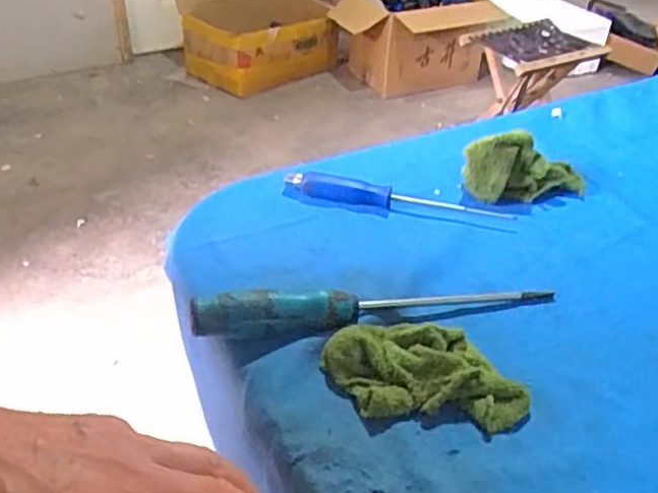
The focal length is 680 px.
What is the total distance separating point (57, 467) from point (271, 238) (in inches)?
10.96

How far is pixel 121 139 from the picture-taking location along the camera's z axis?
6.370 ft

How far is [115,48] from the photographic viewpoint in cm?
231.7

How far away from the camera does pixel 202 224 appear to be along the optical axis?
0.547 m

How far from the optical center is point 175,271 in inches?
19.80

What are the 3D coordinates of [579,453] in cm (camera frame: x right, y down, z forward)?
(14.2, 11.7, 38.5)

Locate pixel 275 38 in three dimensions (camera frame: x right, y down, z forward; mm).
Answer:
(-169, -654, 2157)

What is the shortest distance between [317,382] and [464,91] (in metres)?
1.885

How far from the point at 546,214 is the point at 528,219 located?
1.8 cm

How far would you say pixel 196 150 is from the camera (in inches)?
75.72

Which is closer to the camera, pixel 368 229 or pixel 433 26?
pixel 368 229

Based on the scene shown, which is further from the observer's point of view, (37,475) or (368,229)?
(368,229)

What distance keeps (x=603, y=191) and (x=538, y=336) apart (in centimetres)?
21.2

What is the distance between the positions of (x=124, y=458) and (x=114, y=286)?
4.041ft

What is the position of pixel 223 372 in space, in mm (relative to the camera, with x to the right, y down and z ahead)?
(-69, 82, 448)

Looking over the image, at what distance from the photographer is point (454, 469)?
0.369m

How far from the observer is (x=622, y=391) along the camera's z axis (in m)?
0.421

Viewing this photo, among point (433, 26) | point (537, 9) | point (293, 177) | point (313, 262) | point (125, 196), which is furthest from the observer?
point (537, 9)

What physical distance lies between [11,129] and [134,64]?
582mm

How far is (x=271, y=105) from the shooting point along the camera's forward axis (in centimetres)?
215.4

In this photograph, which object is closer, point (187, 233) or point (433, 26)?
point (187, 233)

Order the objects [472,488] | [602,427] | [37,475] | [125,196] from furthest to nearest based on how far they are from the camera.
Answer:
[125,196]
[602,427]
[472,488]
[37,475]

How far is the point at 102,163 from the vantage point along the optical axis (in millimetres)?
1861
